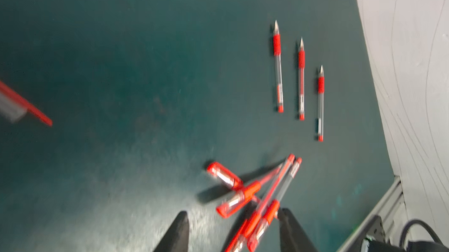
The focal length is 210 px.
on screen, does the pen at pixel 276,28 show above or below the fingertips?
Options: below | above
above
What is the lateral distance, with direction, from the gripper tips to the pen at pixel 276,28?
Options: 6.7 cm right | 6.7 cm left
6.7 cm right
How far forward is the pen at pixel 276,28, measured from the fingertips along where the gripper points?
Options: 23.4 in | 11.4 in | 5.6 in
11.4 in
